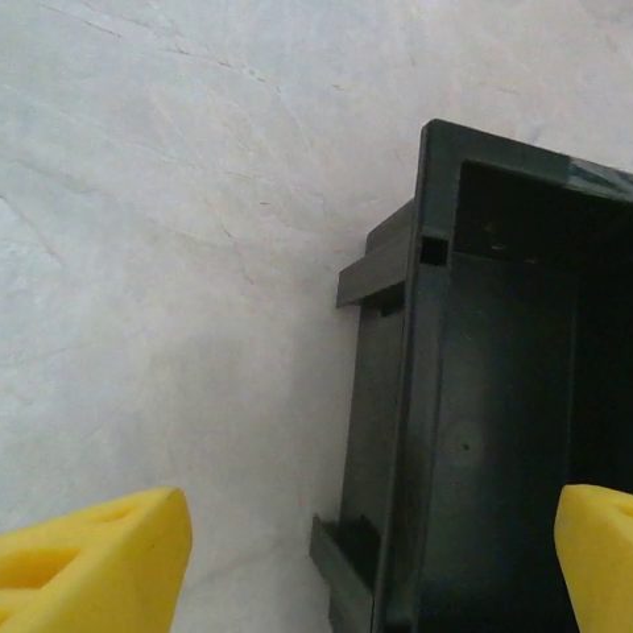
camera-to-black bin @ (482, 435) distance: 0.211 m
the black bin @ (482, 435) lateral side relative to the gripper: right
